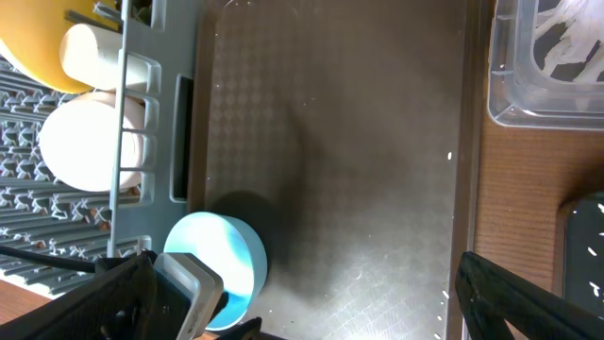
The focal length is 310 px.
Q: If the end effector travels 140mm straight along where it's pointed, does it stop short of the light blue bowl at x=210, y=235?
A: Yep
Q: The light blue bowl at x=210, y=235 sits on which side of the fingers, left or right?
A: Left
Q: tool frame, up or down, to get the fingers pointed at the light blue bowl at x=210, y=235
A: Down
